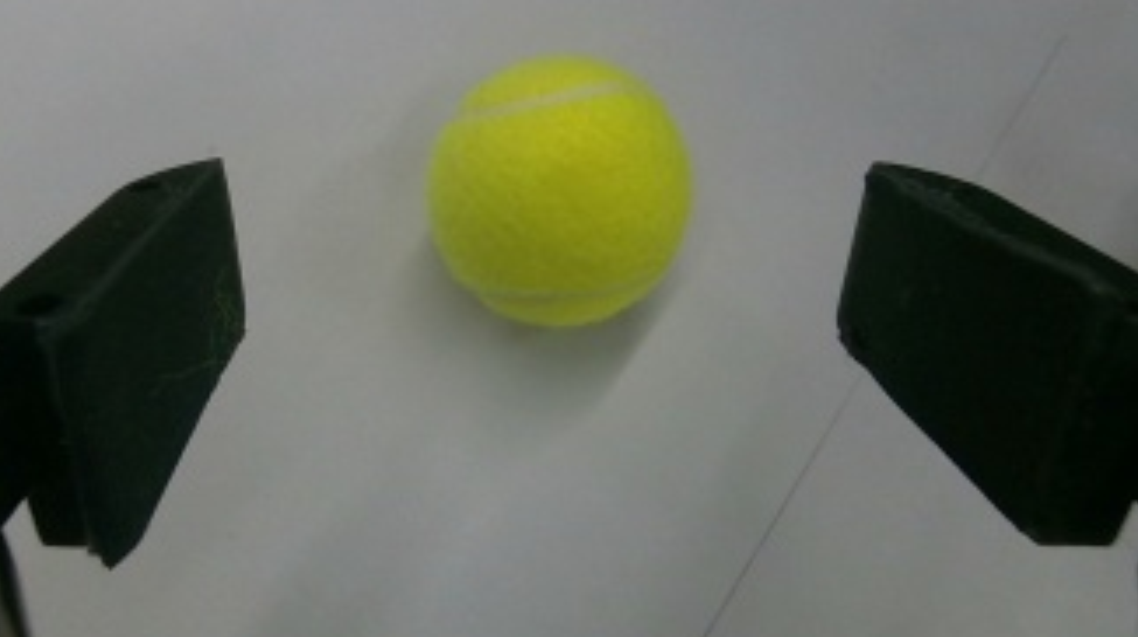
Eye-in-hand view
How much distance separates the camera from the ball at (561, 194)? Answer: roughly 165 millimeters
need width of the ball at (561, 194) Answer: roughly 63 millimeters
